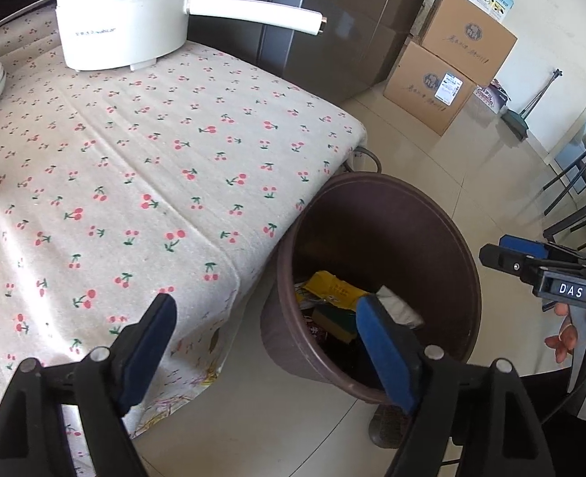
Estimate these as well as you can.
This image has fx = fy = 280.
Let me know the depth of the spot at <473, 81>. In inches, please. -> 30.6 inches
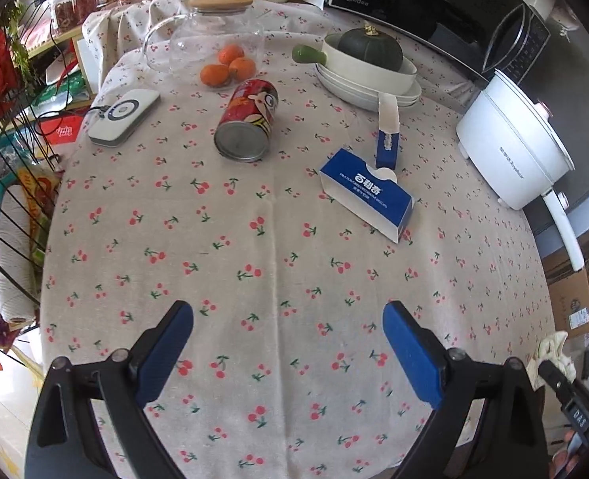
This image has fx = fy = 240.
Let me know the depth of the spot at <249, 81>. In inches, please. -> 8.5 inches
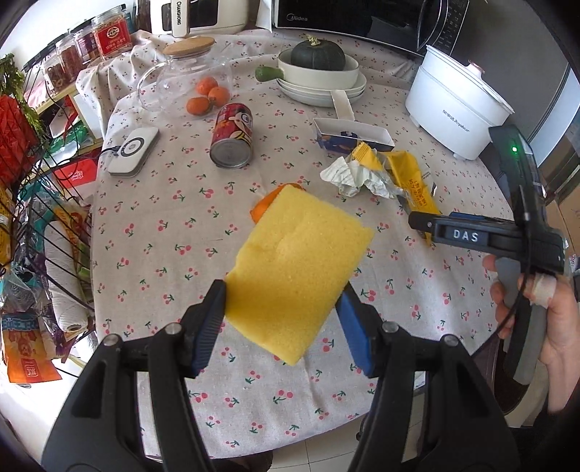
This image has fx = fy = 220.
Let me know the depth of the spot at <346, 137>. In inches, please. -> 9.3 inches
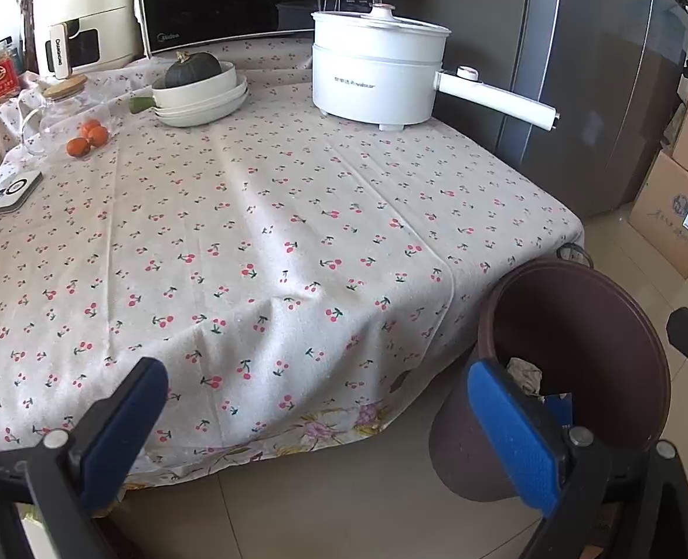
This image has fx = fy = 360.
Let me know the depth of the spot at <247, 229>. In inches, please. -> 13.9 inches
